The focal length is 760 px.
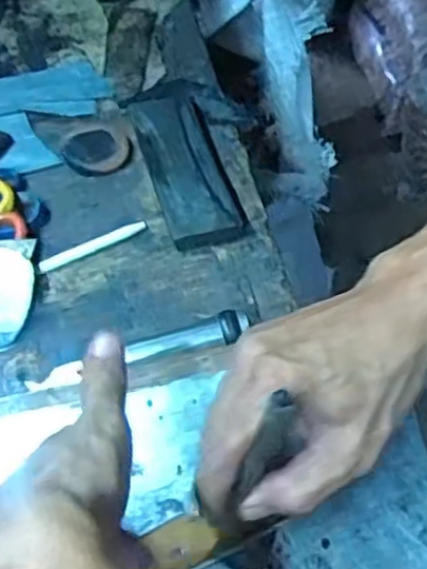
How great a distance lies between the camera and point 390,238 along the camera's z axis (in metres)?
1.69

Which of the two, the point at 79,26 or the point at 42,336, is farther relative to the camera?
the point at 79,26

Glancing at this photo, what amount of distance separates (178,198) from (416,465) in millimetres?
261

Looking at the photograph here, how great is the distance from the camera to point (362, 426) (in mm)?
326

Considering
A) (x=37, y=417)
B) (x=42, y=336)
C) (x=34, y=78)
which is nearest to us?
(x=37, y=417)

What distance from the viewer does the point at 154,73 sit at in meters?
0.70

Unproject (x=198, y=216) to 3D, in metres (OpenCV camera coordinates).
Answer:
(-0.011, -0.049, 0.546)

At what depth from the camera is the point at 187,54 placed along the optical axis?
712 mm

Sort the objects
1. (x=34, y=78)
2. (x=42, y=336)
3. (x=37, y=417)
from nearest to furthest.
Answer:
(x=37, y=417) → (x=42, y=336) → (x=34, y=78)

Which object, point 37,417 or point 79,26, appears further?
point 79,26

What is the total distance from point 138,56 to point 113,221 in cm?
22.3

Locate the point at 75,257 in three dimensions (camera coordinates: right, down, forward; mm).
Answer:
(-99, -20, 544)

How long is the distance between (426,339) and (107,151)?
345 millimetres

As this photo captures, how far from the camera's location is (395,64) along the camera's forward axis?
1808mm

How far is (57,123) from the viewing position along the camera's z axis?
638 millimetres

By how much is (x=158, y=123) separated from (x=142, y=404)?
0.26 m

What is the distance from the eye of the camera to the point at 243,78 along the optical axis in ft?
3.47

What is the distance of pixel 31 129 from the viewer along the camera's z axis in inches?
24.76

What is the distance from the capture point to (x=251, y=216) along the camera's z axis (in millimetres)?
564

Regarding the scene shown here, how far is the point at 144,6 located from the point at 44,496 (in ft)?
2.02

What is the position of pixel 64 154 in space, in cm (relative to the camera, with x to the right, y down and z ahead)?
(-11.8, -10.4, 60.4)

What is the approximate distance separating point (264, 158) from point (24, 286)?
48.3 cm
